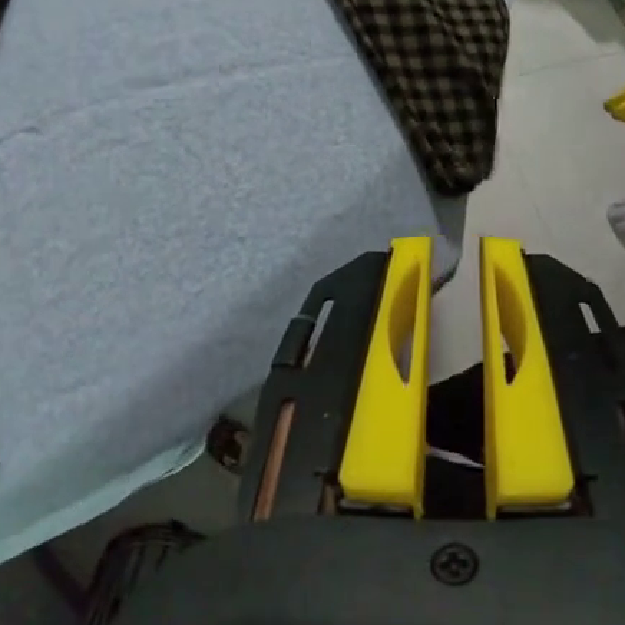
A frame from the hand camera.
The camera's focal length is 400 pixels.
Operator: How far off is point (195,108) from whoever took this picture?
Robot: Approximately 0.201 m.
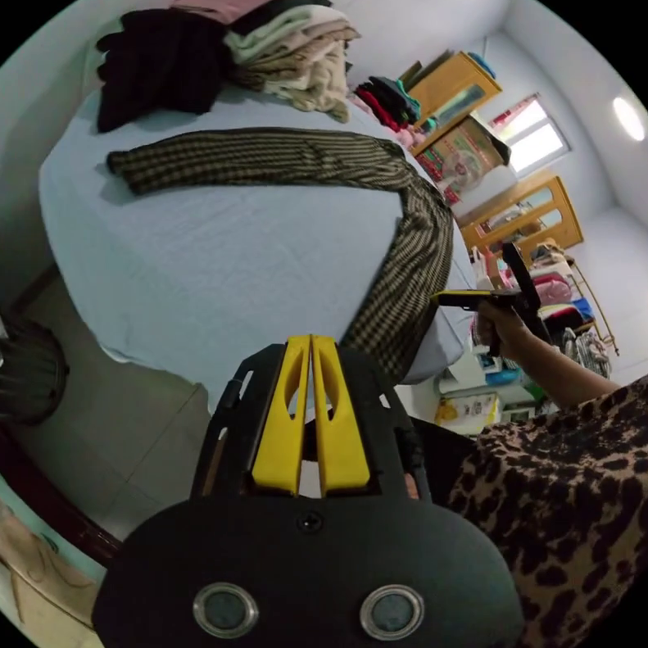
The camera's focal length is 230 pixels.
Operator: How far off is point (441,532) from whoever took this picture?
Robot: Approximately 0.038 m.
